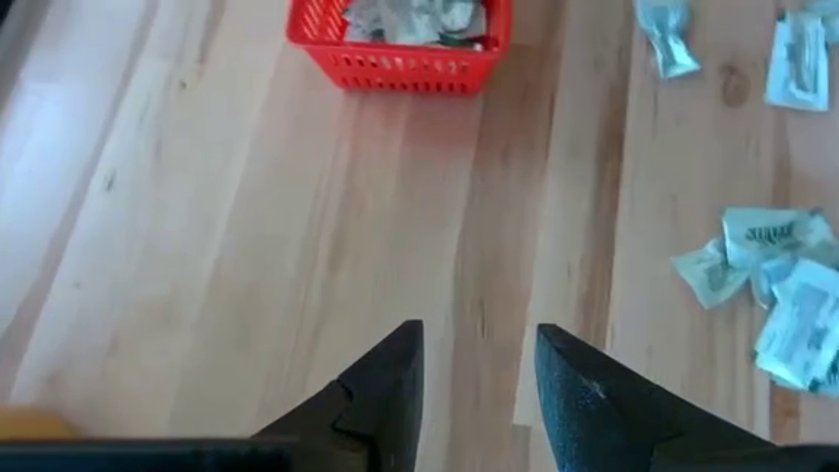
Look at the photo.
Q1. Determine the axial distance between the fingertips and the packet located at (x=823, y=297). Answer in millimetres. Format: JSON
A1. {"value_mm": 126}

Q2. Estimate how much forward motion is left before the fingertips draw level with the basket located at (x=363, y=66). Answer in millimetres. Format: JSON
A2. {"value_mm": 181}

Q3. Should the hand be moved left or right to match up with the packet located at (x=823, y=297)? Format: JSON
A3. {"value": "right"}

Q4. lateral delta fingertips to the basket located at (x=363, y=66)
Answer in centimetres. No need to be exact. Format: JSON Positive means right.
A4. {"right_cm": -5}

